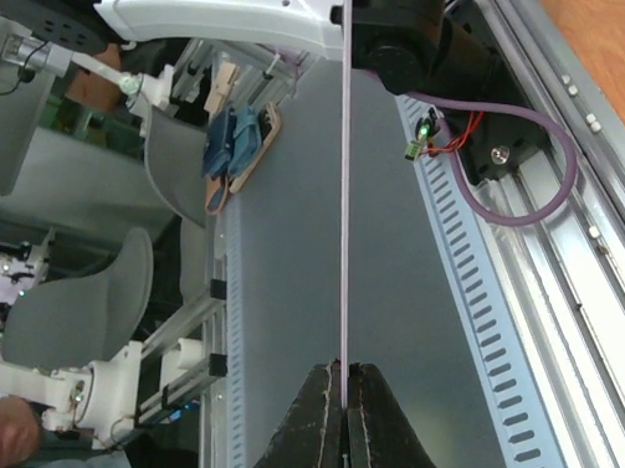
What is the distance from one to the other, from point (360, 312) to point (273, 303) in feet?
0.57

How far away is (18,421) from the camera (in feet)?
2.74

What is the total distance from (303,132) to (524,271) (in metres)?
0.41

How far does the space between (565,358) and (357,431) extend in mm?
286

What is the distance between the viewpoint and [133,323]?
125.1 cm

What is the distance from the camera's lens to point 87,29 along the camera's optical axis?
0.38m

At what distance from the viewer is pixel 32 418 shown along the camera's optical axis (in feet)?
2.79

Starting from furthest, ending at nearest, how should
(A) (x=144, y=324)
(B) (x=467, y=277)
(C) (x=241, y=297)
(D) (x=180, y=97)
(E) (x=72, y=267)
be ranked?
(E) (x=72, y=267) > (A) (x=144, y=324) > (D) (x=180, y=97) > (C) (x=241, y=297) > (B) (x=467, y=277)

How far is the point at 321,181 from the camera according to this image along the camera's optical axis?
0.60 m

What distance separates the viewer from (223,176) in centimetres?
80.8

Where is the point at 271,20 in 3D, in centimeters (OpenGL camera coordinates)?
(-3.0, 15.5, -35.1)

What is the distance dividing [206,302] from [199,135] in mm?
411

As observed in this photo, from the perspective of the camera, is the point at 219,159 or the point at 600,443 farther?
the point at 219,159

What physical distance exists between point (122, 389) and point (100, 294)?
0.76 m

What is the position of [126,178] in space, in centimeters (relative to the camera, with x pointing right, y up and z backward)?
(-110.7, 33.5, -296.4)

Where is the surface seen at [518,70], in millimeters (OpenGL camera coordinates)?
(172, 137, -392)

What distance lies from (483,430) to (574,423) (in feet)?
0.22

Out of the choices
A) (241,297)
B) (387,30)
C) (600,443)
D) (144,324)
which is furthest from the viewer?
(144,324)

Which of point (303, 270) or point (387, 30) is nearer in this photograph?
point (387, 30)

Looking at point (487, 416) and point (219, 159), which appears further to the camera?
point (219, 159)

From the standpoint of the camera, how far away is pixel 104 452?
0.89 metres

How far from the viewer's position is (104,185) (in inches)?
116.01

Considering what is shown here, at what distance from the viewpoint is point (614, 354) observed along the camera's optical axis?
11.04 inches
